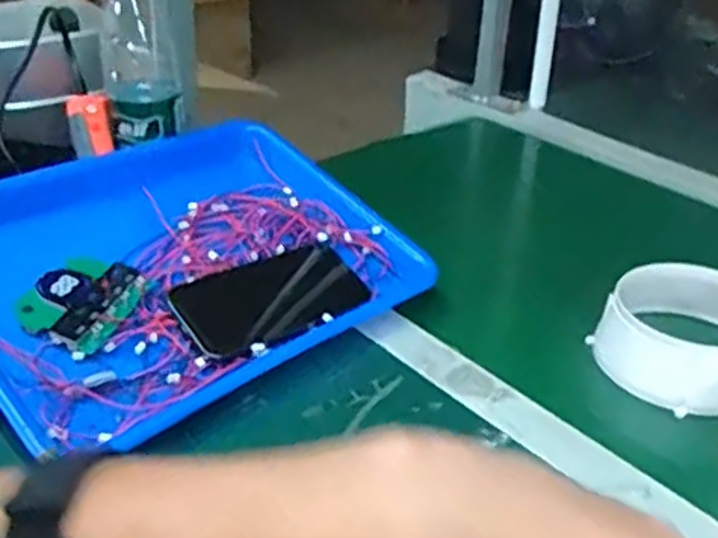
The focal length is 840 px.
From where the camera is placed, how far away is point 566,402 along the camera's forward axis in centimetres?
113.1

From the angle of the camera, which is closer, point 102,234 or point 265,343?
point 265,343

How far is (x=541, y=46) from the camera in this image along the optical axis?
40.34 inches

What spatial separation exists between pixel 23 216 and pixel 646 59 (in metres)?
0.824

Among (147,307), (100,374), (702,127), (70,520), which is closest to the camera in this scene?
(70,520)

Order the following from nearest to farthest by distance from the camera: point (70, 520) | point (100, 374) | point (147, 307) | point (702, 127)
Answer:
point (70, 520), point (100, 374), point (147, 307), point (702, 127)

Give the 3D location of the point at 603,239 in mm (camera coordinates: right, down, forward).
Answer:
(322, -38, 1106)

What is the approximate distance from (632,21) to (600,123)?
0.144m

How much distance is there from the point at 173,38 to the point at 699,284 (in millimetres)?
488

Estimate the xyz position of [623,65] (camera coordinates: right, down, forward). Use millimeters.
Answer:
(350, -269, 1120)

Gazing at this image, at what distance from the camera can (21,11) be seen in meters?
0.812

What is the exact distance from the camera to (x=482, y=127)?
1.051 m

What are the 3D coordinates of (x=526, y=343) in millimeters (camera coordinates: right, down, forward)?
(228, 102, 1136)

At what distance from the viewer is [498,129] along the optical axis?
104.3 cm

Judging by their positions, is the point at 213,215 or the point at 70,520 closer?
the point at 70,520

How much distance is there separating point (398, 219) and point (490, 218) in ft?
0.405

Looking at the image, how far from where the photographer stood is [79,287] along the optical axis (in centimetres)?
58.3

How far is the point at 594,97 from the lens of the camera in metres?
1.121

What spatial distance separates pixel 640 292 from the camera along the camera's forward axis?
641 millimetres

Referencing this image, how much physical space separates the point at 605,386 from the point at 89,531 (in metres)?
0.963

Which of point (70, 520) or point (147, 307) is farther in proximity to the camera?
point (147, 307)

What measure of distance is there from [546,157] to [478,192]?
0.318 ft

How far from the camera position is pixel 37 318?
570 mm
